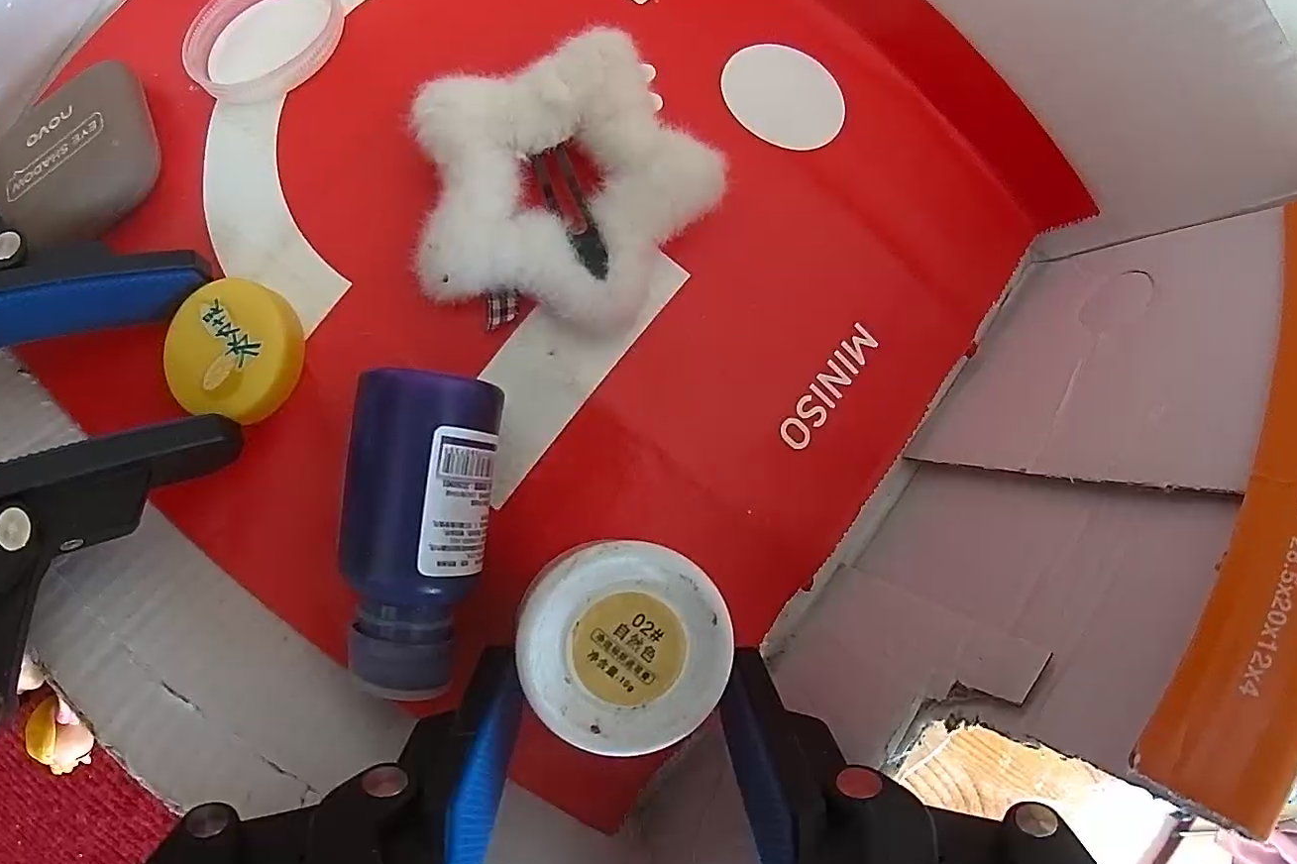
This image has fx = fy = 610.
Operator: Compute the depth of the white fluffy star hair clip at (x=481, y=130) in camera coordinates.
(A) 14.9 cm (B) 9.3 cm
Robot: B
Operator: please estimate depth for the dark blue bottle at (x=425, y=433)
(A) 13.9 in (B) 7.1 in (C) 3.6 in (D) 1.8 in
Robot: C
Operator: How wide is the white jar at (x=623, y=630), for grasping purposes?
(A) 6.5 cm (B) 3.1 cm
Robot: B
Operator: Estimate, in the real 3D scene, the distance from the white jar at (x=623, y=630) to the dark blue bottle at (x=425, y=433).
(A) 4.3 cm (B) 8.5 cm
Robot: A
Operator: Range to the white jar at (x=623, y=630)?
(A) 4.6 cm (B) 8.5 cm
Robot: B
